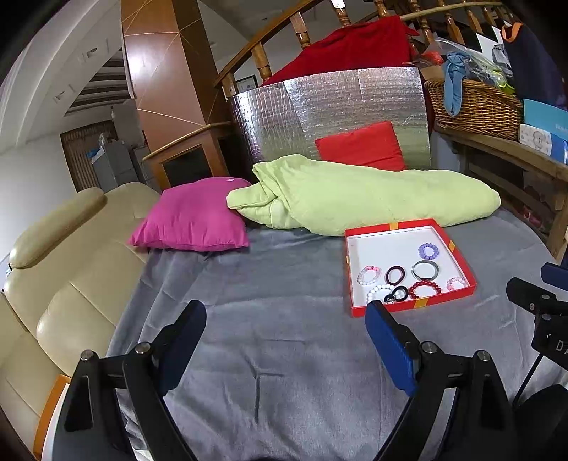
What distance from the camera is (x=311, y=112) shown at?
93.1 cm

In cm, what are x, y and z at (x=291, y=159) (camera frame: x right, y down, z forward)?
(2.5, -27.5, 67.7)

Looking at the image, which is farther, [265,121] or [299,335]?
[265,121]

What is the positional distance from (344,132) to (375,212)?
0.645 m

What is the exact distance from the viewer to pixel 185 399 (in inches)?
11.68

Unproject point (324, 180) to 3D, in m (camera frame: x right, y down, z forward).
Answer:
(0.112, -0.172, 0.573)

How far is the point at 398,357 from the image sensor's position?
7.2cm

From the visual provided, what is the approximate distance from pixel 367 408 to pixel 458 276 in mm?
321

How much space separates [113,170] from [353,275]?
4.377m

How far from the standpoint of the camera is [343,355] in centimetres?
31.4

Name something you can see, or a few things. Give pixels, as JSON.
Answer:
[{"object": "beige sofa", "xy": [53, 270]}]

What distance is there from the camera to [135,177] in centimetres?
350.9

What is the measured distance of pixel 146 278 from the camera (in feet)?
1.894

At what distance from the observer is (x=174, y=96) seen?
762mm

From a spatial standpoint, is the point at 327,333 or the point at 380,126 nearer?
the point at 327,333

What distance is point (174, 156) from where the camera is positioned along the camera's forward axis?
0.923m

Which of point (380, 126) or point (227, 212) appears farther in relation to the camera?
point (380, 126)

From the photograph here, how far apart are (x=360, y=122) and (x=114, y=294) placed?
1241 millimetres
